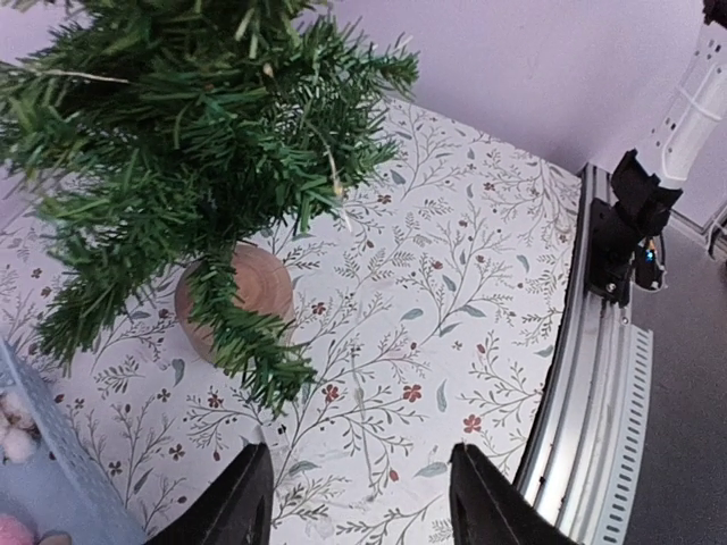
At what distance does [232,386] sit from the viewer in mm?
323

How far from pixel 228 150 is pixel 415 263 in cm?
29.0

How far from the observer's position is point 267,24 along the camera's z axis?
129 millimetres

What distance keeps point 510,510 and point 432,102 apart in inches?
29.07

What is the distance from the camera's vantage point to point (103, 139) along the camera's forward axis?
0.135 meters

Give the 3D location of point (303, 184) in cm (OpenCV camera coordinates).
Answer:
(-2.6, -3.8, 17.3)

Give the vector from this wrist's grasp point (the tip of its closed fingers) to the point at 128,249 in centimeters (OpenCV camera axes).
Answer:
(-10.3, -6.0, 5.8)

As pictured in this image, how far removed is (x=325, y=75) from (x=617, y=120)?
612 millimetres

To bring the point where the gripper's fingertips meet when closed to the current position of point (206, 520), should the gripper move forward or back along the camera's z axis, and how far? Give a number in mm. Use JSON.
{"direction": "back", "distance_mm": 36}

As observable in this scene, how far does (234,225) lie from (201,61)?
0.105 meters

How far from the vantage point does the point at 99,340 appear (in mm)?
329

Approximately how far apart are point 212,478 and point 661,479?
1.464ft

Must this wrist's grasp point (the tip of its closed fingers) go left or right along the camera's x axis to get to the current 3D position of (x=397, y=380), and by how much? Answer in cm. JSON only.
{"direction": "right", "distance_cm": 3.4}

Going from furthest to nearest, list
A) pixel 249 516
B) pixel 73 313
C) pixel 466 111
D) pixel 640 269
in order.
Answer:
pixel 466 111 → pixel 640 269 → pixel 73 313 → pixel 249 516

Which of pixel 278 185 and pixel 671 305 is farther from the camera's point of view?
pixel 671 305

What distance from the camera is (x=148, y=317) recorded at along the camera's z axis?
0.353 metres

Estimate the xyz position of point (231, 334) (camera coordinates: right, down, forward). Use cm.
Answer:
(-6.7, 3.5, 19.1)

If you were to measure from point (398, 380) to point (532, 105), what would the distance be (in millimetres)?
541

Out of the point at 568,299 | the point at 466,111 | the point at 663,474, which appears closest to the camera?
the point at 663,474

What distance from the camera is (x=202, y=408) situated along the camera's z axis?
1.006ft

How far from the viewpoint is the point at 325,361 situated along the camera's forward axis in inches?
13.71

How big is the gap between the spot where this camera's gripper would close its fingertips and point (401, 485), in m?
0.233

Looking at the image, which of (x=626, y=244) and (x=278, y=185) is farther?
(x=626, y=244)

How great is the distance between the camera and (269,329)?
190 millimetres

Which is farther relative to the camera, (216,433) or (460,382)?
(460,382)

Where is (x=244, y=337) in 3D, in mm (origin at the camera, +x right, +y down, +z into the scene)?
(-58, 36, 187)

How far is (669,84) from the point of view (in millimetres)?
442
